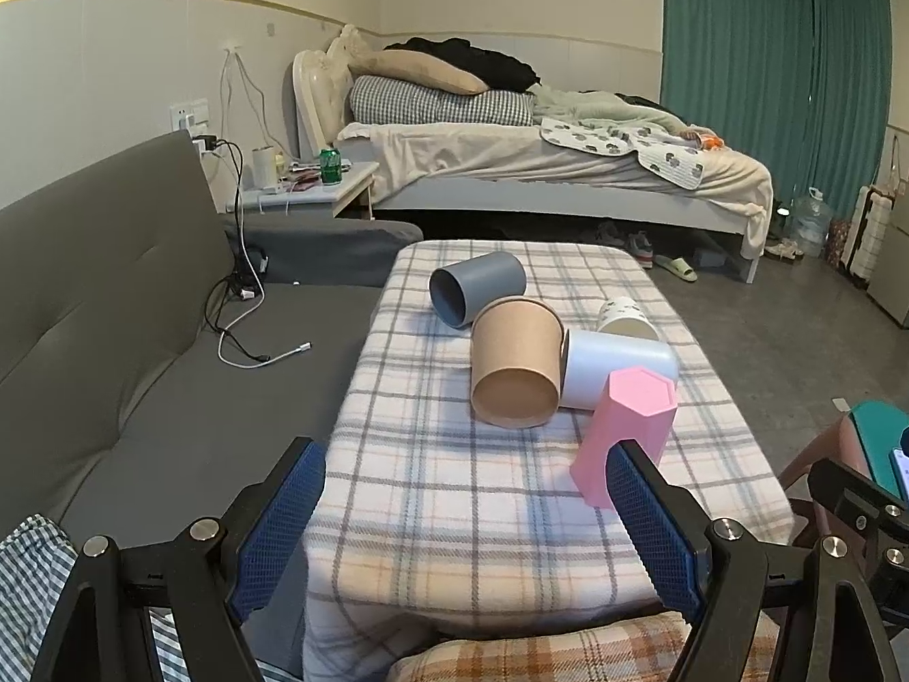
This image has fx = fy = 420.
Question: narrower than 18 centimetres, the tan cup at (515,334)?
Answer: Yes.

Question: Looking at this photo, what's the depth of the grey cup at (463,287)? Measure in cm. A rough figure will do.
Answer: The grey cup at (463,287) sits about 45 centimetres away.

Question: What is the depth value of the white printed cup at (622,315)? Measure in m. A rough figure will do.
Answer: It's roughly 0.39 metres from the lens.

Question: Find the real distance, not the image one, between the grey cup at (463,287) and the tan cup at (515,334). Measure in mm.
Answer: approx 125 millimetres

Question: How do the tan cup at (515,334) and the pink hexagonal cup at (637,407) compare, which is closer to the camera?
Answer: The nearer one is the pink hexagonal cup.

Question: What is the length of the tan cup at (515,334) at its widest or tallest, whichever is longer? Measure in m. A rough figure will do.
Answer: Around 0.12 metres, longest side.

